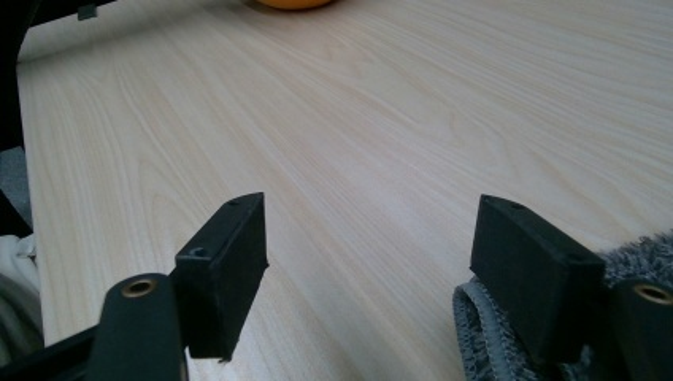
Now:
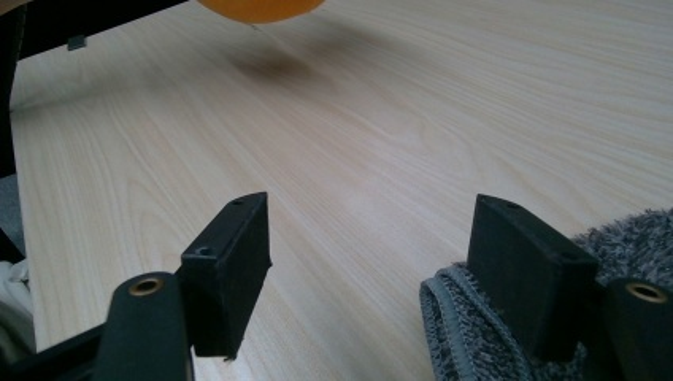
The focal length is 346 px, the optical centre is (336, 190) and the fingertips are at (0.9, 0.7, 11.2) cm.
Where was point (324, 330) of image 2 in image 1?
[347, 331]
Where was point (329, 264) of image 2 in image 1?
[352, 259]
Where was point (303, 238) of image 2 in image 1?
[325, 231]
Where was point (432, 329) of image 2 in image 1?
[466, 337]
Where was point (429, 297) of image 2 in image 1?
[463, 303]
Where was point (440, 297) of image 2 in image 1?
[480, 306]
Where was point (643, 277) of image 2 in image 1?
out of view
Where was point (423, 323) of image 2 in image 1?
[454, 329]
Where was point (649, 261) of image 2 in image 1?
out of view
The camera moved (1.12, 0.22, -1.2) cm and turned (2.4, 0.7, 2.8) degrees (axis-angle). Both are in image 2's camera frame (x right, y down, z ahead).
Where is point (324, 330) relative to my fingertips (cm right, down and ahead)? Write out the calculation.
Same point in image 1: (347, 331)
Lens distortion: small
Corrected for the turn = (347, 331) rotated by (-2.4, -0.7, -2.8) degrees = (350, 348)
Parallax in x = 350 - 324 = 26 px
Pixels from centre = 350 - 336 = 14 px
Depth = (focal length · move right - pixels from centre · move ahead) / parallax = (346 · 1.12 - 14 · (-1.2)) / 26 = (387.52 - (-16.8)) / 26 = 404.32 / 26 = 15.6 cm
Right of the camera = (x - centre x) · depth / focal length = (324 - 336) · 15.6 / 346 = -0.5 cm
Down from the camera = (y - centre y) · depth / focal length = (330 - 190) · 15.6 / 346 = 6.3 cm
From the fingertips = (right, down, depth) - fingertips = (-0.5, 6.3, 15.6) - (0.9, 0.7, 11.2) = (-1.4, 5.6, 4.4) cm
Would the fingertips close on that exact spot? no
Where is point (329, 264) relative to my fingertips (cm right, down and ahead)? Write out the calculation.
Same point in image 1: (352, 259)
Lens distortion: small
Corrected for the turn = (352, 259) rotated by (-2.4, -0.7, -2.8) degrees = (352, 273)
Parallax in x = 352 - 329 = 23 px
Pixels from centre = 352 - 336 = 16 px
Depth = (focal length · move right - pixels from centre · move ahead) / parallax = (346 · 1.12 - 16 · (-1.2)) / 23 = (387.52 - (-19.2)) / 23 = 406.72 / 23 = 17.7 cm
Right of the camera = (x - centre x) · depth / focal length = (329 - 336) · 17.7 / 346 = -0.4 cm
Down from the camera = (y - centre y) · depth / focal length = (264 - 190) · 17.7 / 346 = 3.8 cm
From the fingertips = (right, down, depth) - fingertips = (-0.4, 3.8, 17.7) - (0.9, 0.7, 11.2) = (-1.3, 3.1, 6.5) cm
Would the fingertips close on that exact spot? no
